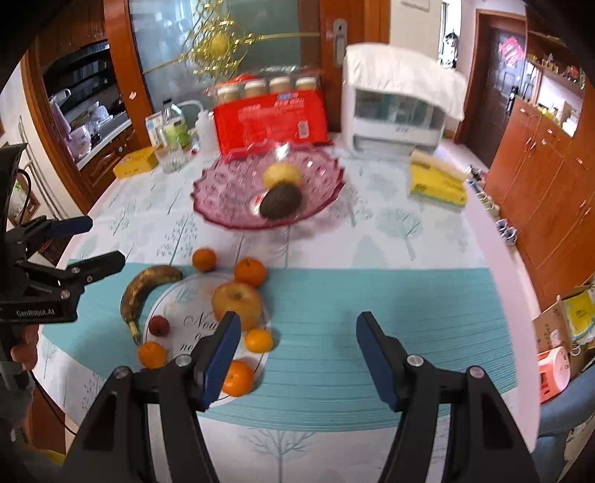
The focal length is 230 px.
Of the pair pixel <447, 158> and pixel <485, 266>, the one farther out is pixel <447, 158>.
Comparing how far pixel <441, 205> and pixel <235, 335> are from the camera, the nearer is pixel <235, 335>.
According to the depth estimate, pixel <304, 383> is 24.5 cm from the camera.
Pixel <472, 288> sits 30.1 cm from the camera.
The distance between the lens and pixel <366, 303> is 30.5 cm.
